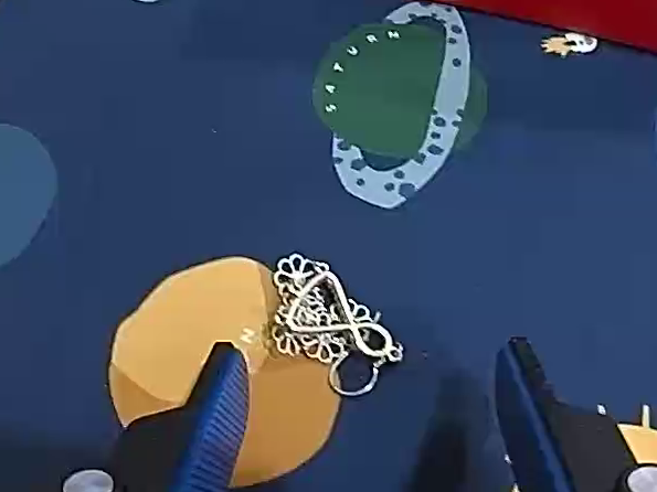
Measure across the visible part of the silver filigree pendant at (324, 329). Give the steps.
Physical span ≈ 3.1 cm
Edge pixels: (272, 278), (376, 381)
Apparent span = sqrt((376 - 272)^2 + (381 - 278)^2) = 146 px
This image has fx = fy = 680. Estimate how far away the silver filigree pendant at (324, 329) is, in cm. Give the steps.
Distance = focal length * physical span / apparent span = 680 * 3.1 / 146 = 14.4 cm
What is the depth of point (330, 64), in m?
0.18
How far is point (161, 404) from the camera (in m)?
0.12
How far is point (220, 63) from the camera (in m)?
0.17
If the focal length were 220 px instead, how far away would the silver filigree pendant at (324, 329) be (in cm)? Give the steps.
Distance = focal length * physical span / apparent span = 220 * 3.1 / 146 = 4.7 cm
